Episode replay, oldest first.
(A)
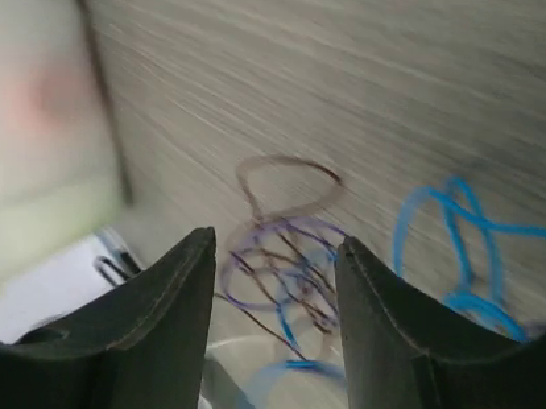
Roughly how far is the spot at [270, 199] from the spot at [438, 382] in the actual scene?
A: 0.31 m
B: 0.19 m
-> B
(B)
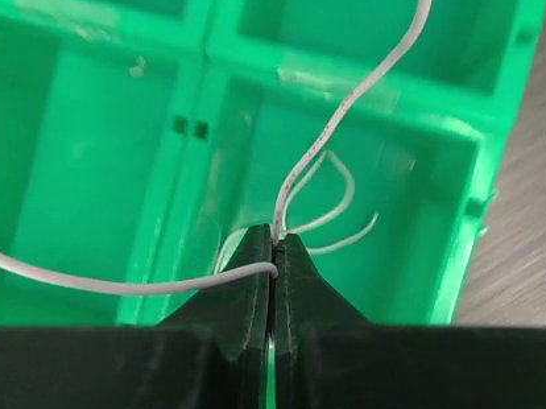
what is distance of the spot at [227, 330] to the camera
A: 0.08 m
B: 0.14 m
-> A
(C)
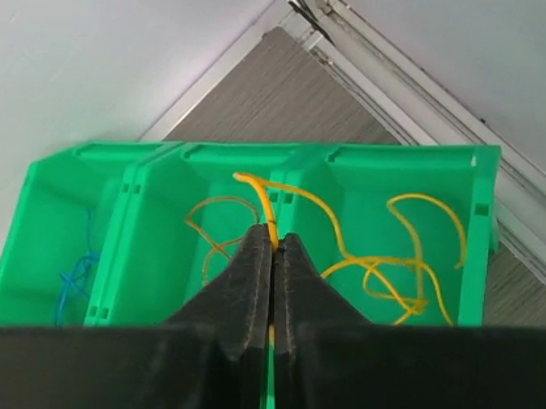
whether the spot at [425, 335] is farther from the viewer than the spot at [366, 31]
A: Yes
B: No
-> B
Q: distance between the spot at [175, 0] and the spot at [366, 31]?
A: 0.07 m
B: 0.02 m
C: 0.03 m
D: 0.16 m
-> D
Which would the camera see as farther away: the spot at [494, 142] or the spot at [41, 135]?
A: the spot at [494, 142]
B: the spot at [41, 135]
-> B
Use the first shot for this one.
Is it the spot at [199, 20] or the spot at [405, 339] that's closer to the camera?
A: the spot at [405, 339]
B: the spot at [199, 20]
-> A
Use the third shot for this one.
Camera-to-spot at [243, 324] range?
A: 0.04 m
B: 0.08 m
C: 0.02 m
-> B
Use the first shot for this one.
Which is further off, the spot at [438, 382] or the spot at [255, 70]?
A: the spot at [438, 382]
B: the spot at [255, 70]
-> B
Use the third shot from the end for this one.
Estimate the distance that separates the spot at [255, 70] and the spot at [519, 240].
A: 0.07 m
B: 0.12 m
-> B
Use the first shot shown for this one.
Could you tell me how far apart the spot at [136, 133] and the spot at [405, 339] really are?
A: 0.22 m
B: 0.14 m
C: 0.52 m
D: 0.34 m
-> D
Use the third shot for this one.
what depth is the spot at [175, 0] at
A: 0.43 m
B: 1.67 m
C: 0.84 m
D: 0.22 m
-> A
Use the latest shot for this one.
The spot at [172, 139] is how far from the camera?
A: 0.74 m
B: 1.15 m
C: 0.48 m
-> C
